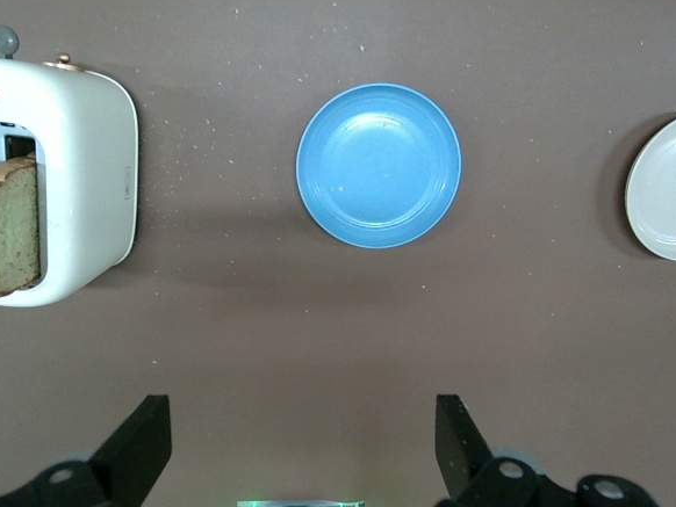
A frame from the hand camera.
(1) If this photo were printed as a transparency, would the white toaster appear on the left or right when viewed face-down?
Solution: right
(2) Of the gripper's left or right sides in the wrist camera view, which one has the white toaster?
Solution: left
